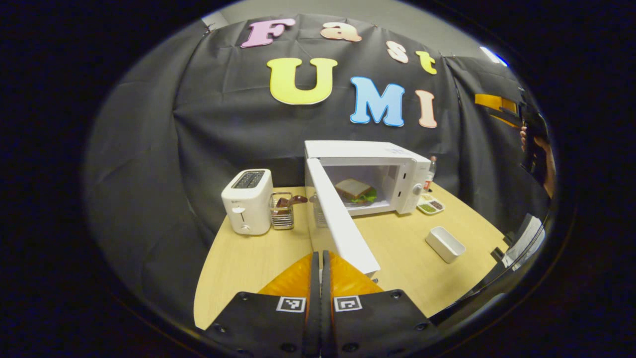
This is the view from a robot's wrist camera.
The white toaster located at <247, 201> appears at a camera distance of 43.2 centimeters.
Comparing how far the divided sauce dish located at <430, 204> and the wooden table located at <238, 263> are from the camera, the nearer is the wooden table.
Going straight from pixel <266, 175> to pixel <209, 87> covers 62.4 centimeters.
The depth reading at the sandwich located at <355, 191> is 67.7 centimeters.
